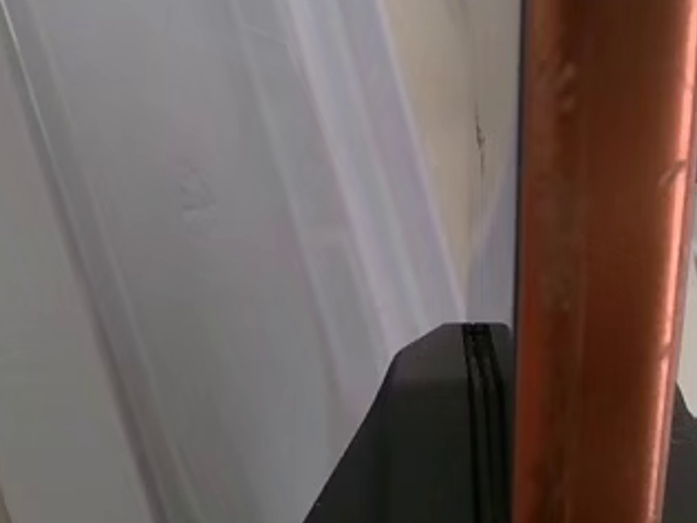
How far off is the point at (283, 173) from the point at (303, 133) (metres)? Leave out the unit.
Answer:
0.012
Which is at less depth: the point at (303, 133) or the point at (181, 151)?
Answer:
point at (181, 151)
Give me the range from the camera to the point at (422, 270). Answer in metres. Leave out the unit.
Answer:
0.231
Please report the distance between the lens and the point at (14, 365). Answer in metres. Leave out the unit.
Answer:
0.116
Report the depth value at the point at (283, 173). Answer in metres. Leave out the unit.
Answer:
0.196
